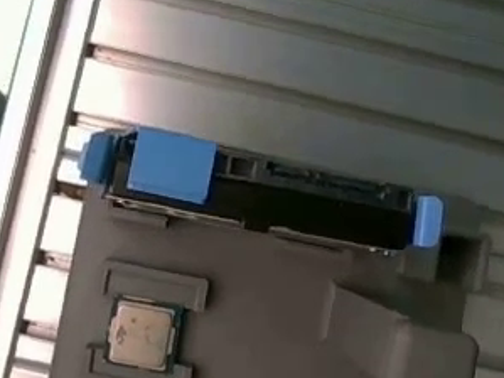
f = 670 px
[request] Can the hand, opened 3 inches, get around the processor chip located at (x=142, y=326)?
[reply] Yes
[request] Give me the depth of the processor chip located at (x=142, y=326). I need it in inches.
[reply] 13.9 inches
